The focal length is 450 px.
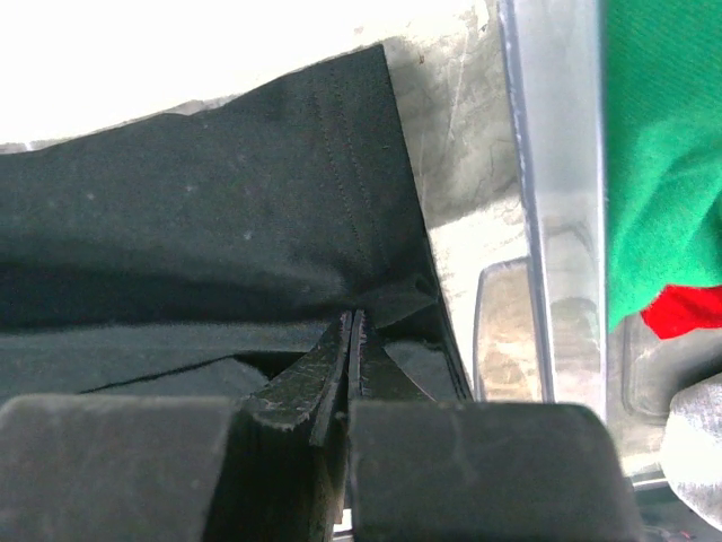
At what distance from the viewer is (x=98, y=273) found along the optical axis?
18.4 centimetres

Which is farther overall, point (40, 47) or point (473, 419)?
point (40, 47)

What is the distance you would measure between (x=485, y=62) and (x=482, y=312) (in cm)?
10.3

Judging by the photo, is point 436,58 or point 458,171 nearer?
point 436,58

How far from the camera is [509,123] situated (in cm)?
15.0

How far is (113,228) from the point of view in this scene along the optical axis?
0.559 feet

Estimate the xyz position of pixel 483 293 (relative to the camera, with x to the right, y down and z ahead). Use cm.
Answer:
(4.9, 1.0, 19.2)

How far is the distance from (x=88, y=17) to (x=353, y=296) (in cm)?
12.9

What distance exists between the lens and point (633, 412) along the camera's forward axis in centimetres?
23.4

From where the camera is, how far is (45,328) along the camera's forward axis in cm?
19.7

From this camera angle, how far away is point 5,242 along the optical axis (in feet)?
0.57

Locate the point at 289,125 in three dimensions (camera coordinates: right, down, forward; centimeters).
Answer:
(-2.7, -4.8, 15.0)

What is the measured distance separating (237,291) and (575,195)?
14.8cm

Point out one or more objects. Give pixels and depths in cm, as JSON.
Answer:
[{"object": "black cloth", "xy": [203, 203], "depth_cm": 16.5}]

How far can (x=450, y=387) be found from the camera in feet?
0.71

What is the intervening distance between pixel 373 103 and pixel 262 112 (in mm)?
37

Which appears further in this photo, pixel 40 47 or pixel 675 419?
pixel 675 419

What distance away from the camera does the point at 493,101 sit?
0.15 m
